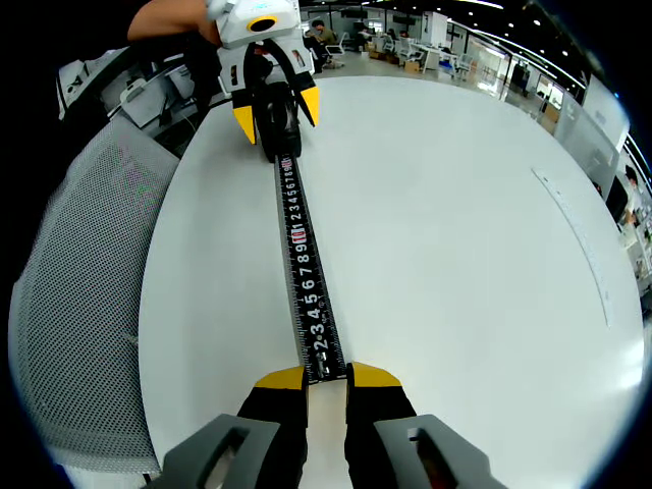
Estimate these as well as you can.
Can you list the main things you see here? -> A black tape measure, two grippers with yellow-tipped fingers, a white table, a grey mesh chair, a thin white strip, and an office with desks and people behind.
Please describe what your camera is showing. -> Over a white table in an office, a black tape measure with white numbers is pulled out between my gripper's yellow-tipped fingers and another gripper at the far side.
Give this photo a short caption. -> Two grippers stretching a tape measure
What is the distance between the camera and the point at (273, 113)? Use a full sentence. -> The camera is separated from the point at (273, 113) by 19.0 cm.
